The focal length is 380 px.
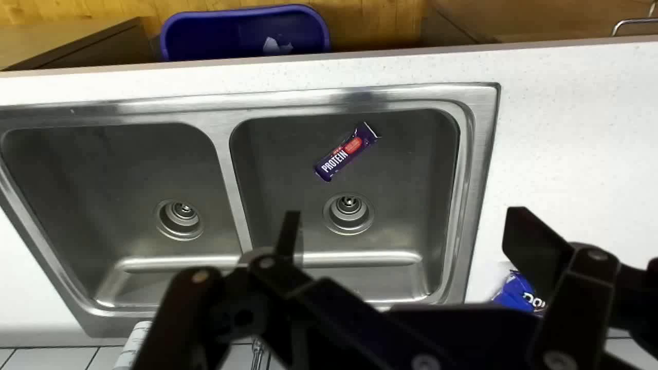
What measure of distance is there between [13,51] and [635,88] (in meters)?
1.180

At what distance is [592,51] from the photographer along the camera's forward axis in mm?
491

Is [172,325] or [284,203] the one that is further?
[284,203]

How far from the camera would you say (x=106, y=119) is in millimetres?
567

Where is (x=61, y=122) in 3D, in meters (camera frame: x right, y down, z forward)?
(-0.411, -0.089, 0.570)

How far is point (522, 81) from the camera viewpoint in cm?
51.6

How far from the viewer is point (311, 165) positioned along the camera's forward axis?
2.461 ft

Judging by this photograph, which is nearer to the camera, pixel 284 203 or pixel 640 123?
pixel 640 123

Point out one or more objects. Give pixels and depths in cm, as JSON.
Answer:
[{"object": "purple protein bar", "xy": [345, 153], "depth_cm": 71.9}, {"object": "round drain", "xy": [349, 213], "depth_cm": 82.6}, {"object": "sink", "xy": [476, 153], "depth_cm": 57.5}]

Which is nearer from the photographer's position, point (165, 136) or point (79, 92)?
point (79, 92)

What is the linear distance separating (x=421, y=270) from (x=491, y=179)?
309mm

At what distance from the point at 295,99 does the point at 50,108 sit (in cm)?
36.7

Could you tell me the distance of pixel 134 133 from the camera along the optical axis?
720 mm

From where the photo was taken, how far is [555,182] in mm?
605

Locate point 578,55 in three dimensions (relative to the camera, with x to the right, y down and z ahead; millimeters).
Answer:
(323, -165, 494)

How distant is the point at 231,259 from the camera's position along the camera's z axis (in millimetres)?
884

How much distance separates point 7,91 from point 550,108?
785mm

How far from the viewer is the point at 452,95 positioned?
52.4cm
